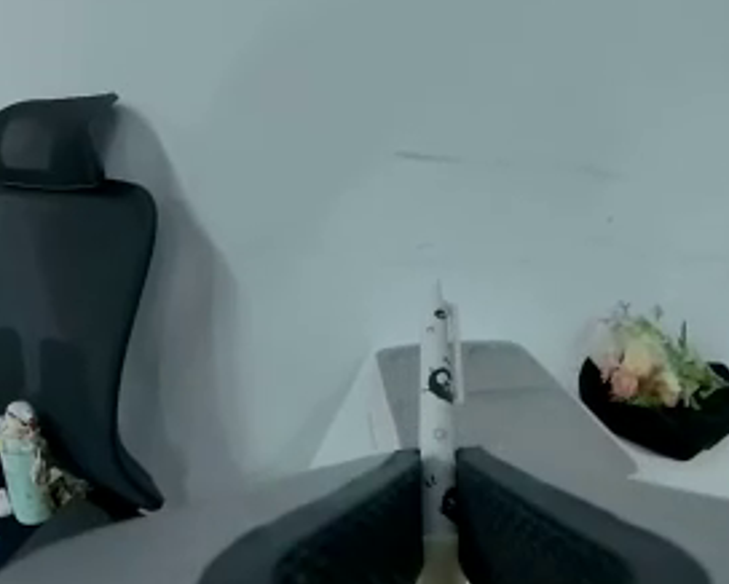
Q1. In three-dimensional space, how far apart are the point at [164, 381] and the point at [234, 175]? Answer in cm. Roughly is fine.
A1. Just about 48 cm.

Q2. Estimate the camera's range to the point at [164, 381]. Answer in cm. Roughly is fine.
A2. Approximately 84 cm.

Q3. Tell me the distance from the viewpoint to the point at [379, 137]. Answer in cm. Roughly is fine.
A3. 57 cm from the camera.

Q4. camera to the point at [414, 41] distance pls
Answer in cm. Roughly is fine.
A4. That's 51 cm.

